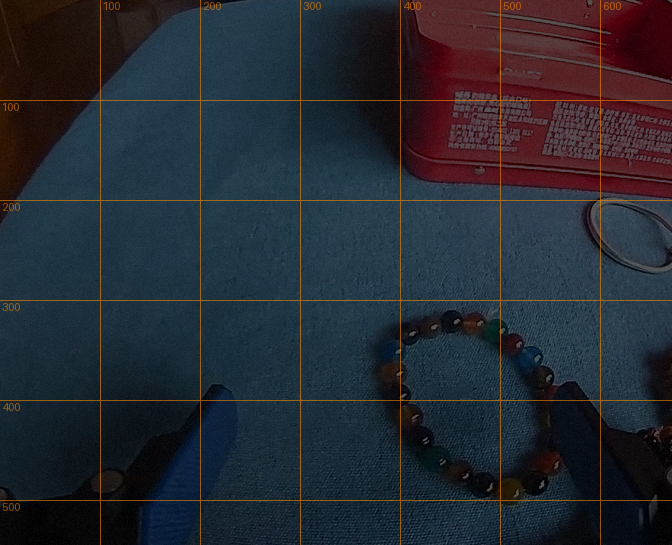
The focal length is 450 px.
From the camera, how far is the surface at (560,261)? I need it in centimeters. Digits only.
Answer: 16.9
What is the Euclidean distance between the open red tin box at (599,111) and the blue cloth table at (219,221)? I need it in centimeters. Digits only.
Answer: 17.4
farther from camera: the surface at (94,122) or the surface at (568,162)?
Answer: surface at (94,122)
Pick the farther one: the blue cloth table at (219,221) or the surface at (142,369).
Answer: blue cloth table at (219,221)
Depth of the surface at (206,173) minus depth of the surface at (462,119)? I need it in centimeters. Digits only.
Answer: 4.1
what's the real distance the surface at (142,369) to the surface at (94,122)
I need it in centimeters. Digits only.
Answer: 20.4
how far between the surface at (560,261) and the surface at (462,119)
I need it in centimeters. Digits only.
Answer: 7.3
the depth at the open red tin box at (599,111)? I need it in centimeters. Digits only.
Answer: 16.1
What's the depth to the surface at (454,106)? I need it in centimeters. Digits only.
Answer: 17.1
